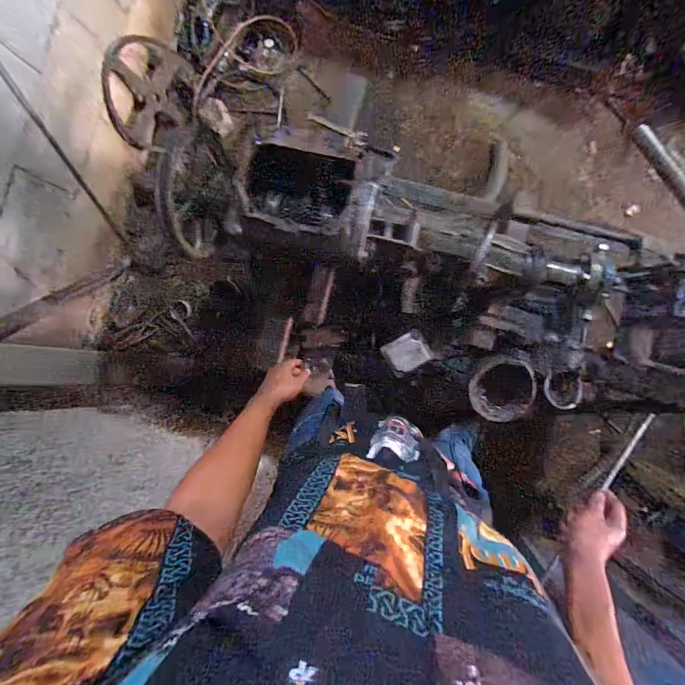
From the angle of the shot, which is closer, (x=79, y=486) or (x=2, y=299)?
(x=79, y=486)

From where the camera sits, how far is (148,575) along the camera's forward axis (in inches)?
9.71

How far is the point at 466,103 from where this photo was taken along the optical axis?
4.413 feet

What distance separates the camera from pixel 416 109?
137.2 cm

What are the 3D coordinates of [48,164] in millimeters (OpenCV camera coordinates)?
(-869, -526, 1047)

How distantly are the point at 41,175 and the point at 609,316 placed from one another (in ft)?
4.863

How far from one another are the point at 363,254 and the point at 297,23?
4.230 feet

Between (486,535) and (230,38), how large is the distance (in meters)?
1.722

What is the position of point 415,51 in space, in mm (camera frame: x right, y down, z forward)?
(266, -1065, 1293)

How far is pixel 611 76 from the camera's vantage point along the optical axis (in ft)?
3.973

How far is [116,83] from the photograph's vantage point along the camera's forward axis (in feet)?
3.719

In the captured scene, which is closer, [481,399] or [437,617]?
[437,617]

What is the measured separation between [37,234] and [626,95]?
6.464 feet

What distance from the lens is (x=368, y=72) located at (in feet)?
4.450

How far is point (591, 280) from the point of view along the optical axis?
22.74 inches

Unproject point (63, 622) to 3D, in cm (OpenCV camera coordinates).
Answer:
(-15.6, 15.7, 19.8)

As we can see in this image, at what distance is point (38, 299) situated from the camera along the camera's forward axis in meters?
1.124

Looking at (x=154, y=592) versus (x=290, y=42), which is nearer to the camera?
(x=154, y=592)

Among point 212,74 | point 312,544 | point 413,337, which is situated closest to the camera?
point 312,544

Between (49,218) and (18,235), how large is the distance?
10.7 centimetres

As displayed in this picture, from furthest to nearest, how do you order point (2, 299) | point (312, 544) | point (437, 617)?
point (2, 299) → point (312, 544) → point (437, 617)

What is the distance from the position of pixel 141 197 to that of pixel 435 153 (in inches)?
44.99

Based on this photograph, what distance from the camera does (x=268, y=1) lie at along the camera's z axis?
1281 millimetres
